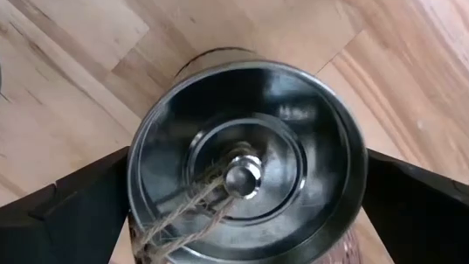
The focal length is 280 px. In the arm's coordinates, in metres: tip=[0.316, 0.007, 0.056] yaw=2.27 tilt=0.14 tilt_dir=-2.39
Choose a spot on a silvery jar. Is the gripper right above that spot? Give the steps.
Silvery jar: pixel (243, 160)
Where the gripper would land: (249, 156)
Offset right in the picture ~ -0.004 m
Offset up in the picture ~ 0.008 m
Picture right, in the arm's axes = (cos(yaw), sin(yaw)) = (cos(2.27), sin(2.27)) = (-0.644, 0.765)
Picture up, in the arm's axes = (-sin(yaw), cos(yaw)) = (-0.765, -0.644)
Move = offset right * picture right + offset up * picture up = -0.004 * (-0.644, 0.765) + 0.008 * (-0.765, -0.644) = (-0.004, -0.008) m
New position = tip + move = (0.316, 0.007) + (-0.004, -0.008) = (0.312, -0.001) m
Length of the move = sqrt((-0.004)**2 + (-0.008)**2) = 0.009 m
Lined up (within 0.02 m)? 0.009 < 0.02, so yes
